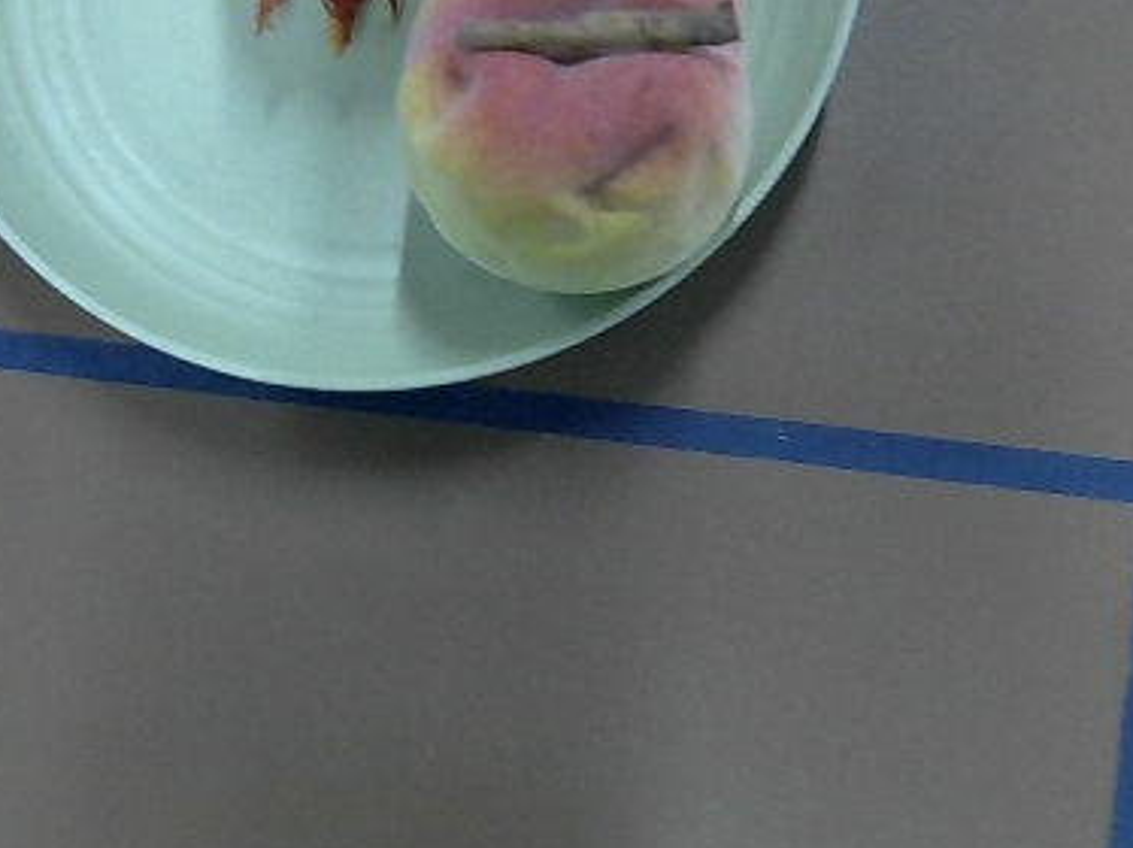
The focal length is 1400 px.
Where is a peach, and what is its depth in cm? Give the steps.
Pixel: (577, 177)
Endpoints: (398, 107), (742, 75)
Size in pixels = √((742 - 398)² + (107 - 75)²) = 345 px
Physical size ≈ 7.0 cm
Depth = focal length × physical size / size in pixels = 1400 × 7.0 / 345 = 28.4 cm
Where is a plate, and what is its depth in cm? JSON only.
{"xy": [192, 171], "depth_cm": 34.4}
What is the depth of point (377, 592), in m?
0.342
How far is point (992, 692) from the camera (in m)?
0.334
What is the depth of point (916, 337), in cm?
34.1
